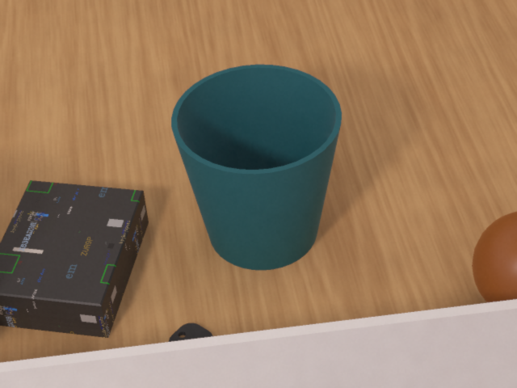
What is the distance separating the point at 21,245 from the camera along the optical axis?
58.1 cm

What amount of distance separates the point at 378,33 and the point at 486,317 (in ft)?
1.06

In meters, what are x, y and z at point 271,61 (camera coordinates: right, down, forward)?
(0.009, -0.089, 0.733)

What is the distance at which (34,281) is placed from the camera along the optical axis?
56.2 centimetres

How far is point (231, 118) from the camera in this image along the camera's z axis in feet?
1.98

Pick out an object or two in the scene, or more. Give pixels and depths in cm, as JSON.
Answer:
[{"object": "cup", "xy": [258, 137], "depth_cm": 61.6}]

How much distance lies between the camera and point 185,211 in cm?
63.3

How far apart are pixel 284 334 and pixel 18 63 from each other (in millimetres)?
360

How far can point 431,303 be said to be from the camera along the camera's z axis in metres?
0.57

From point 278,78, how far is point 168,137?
115mm

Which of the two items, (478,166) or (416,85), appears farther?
(416,85)

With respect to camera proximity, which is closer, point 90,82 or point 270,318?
point 270,318

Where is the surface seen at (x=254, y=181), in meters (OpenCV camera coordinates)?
(-0.002, -0.006, 0.534)

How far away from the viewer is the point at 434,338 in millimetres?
480

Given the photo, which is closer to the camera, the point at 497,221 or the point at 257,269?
the point at 497,221

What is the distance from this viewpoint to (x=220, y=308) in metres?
0.58

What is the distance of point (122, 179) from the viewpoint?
0.66 meters

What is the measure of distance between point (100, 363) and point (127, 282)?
5.13 inches
